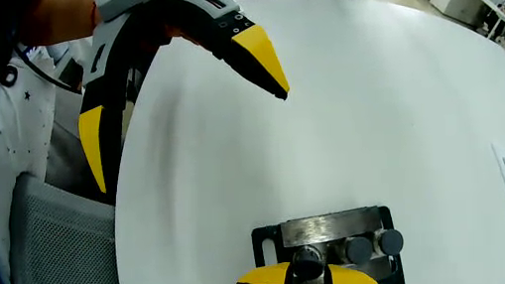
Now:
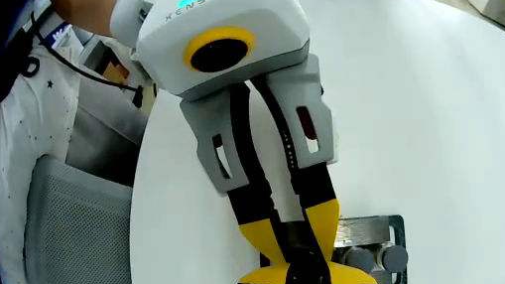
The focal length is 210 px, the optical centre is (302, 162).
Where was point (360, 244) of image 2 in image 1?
[355, 234]
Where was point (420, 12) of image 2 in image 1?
[383, 16]
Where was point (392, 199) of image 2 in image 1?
[375, 191]
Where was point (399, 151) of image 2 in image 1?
[376, 146]
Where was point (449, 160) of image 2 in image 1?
[424, 150]
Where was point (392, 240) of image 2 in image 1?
[383, 228]
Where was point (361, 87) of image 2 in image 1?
[333, 90]
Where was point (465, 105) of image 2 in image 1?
[433, 98]
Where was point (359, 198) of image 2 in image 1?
[344, 193]
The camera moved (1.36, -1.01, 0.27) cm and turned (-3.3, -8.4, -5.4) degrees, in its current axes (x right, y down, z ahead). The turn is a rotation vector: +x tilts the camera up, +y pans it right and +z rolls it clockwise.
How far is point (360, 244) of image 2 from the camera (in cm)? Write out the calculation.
Same point in image 1: (355, 234)
Lens distortion: too large to triangulate
Depth by eye ~ 14.5 cm
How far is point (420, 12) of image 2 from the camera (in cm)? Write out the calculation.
Same point in image 1: (383, 16)
Lens distortion: too large to triangulate
Depth by eye ~ 32.9 cm
